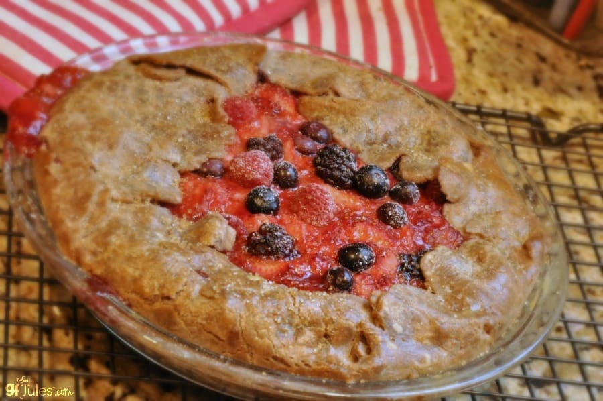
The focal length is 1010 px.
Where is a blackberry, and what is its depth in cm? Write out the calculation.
Location: (272, 243)
Edges: (247, 237), (297, 249)
Size in pixels = √((297 - 247)² + (249 - 237)²) = 51 px
True size ≈ 2.1 cm
Depth = focal length × true size / size in pixels = 1010 × 2.1 / 51 = 41.6 cm
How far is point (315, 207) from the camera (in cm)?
44.0
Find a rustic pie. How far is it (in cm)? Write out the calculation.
Location: (286, 208)
Edges: (13, 127), (531, 284)
Size in pixels = √((531 - 13)² + (284 - 127)²) = 541 px
True size ≈ 23.8 cm
Depth = focal length × true size / size in pixels = 1010 × 23.8 / 541 = 44.4 cm
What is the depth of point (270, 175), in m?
0.451
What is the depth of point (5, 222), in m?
0.473
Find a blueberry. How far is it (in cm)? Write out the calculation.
Location: (356, 257)
Edges: (337, 255), (374, 257)
Size in pixels = √((374 - 337)² + (257 - 255)²) = 37 px
True size ≈ 1.6 cm
Depth = focal length × true size / size in pixels = 1010 × 1.6 / 37 = 43.7 cm
